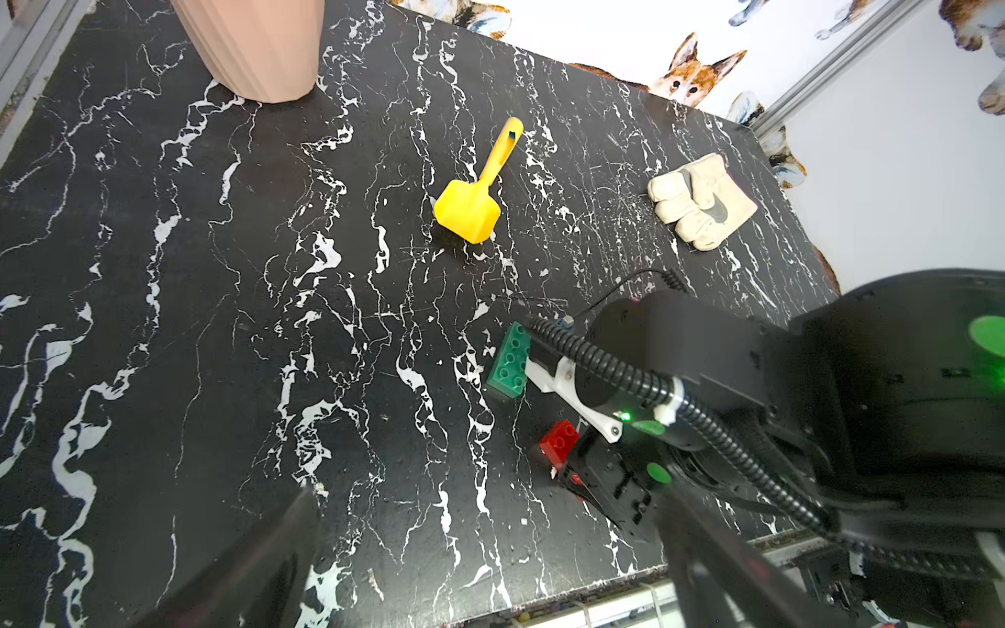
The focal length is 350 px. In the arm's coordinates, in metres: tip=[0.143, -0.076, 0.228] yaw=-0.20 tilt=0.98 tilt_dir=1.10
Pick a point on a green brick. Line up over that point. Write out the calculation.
Green brick: pixel (507, 378)
Spot straight below the gripper: (388, 496)
Gap right in the image: about 0.094 m
Gap up in the image: about 0.093 m
Image right, in the arm's axes = (cos(yaw), sin(yaw)) = (cos(-0.20), sin(-0.20)) = (0.980, -0.199)
Image up, in the arm's axes = (-sin(yaw), cos(yaw)) = (0.199, 0.980)
Move = gap right * image right + gap up * image up = 0.094 * (0.980, -0.199) + 0.093 * (0.199, 0.980) = (0.111, 0.072) m
Target = tip + move = (0.143, -0.076) + (0.111, 0.072) = (0.254, -0.004) m
Distance to move = sqrt(0.111^2 + 0.072^2) = 0.132 m
Lined up before the move (within 0.02 m)? 0.132 >= 0.02, so no
